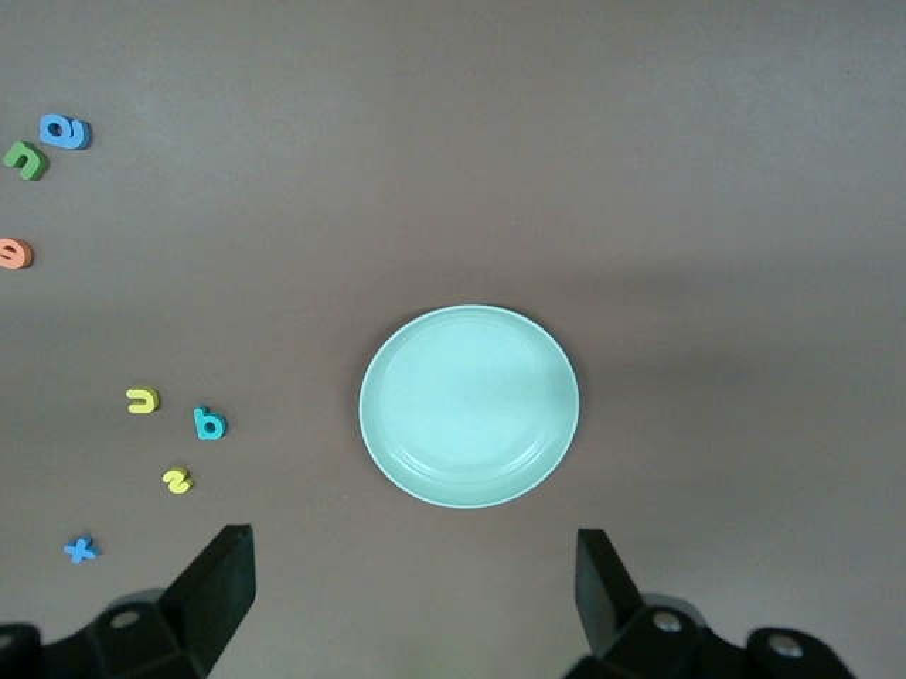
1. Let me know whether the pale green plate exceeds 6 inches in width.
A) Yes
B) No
A
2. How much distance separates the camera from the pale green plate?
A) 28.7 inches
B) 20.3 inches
B
